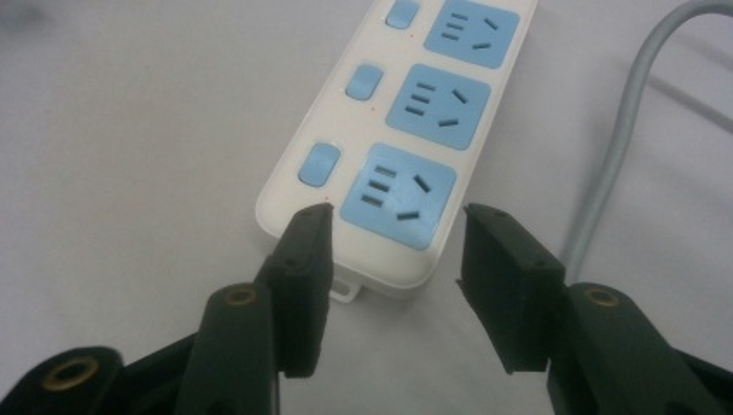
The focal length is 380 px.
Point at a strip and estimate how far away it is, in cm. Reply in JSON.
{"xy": [407, 147], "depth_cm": 14.3}
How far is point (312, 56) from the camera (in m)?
0.201
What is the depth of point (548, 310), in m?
0.071
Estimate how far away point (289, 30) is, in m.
0.209
